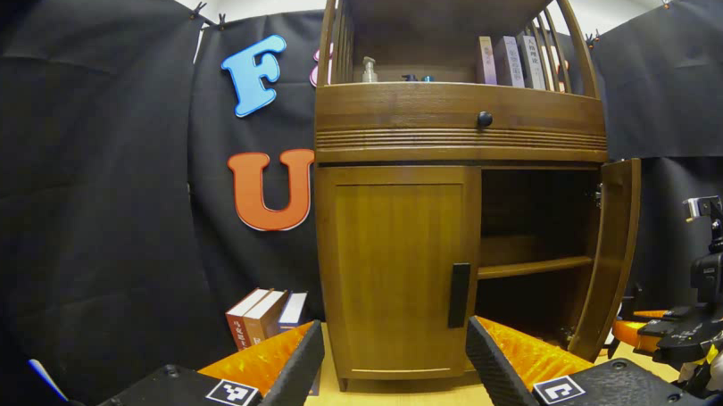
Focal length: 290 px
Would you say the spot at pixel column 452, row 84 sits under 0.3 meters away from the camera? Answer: no
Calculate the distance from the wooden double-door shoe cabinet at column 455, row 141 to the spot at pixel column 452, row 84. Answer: 0.113 meters
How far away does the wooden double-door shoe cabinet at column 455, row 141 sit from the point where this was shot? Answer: 0.421 meters
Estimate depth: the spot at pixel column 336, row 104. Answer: 0.438 meters
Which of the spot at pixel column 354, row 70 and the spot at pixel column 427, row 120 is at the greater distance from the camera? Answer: the spot at pixel column 354, row 70
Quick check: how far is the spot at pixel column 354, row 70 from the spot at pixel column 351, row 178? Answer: 0.518 meters
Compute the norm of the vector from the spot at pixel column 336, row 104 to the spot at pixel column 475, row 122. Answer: 0.227 meters
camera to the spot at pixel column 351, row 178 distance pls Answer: 0.446 meters
